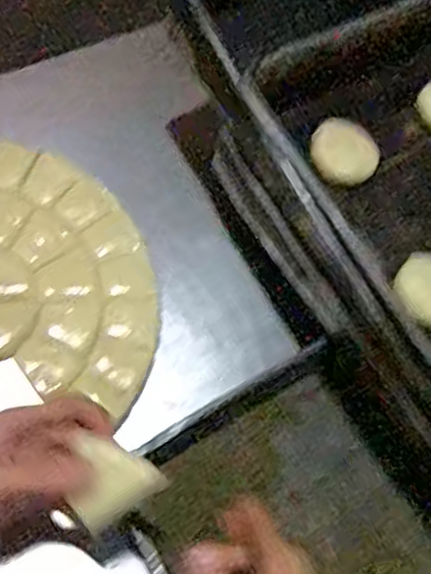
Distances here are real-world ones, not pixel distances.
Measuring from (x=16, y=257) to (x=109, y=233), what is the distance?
0.281 feet

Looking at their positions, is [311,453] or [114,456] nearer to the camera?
[114,456]

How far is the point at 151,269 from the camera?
635mm

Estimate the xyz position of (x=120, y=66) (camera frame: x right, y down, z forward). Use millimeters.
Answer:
(-95, -223, 706)

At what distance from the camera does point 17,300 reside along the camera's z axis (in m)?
0.61

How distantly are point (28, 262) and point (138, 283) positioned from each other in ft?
0.33

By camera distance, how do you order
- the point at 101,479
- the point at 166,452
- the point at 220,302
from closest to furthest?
the point at 101,479 → the point at 166,452 → the point at 220,302

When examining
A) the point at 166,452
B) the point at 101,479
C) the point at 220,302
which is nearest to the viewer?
the point at 101,479

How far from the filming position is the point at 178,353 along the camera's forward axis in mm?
632

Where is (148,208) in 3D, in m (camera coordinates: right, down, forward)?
(-0.064, -0.076, 0.668)

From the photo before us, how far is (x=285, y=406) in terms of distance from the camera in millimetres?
618

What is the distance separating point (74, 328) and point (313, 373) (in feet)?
0.71

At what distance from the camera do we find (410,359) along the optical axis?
613 millimetres

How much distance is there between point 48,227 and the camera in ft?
2.09

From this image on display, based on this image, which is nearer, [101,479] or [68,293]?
[101,479]

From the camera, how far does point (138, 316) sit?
0.62 m

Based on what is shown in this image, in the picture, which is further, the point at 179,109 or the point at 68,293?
the point at 179,109

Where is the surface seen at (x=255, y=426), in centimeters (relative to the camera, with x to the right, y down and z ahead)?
(3.5, 12.4, 61.0)

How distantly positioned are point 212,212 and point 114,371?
18.7cm

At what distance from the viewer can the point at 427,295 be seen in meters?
0.51

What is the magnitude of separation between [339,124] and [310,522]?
33.6 cm

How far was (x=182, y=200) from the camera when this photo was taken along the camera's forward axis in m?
0.68

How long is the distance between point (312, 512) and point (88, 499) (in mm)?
249
